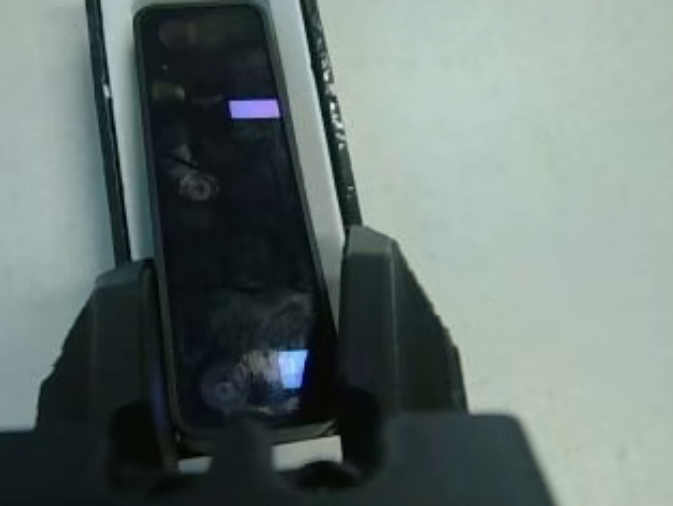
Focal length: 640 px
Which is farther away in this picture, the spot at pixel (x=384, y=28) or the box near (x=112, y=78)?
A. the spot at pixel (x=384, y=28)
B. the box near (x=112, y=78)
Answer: A. the spot at pixel (x=384, y=28)
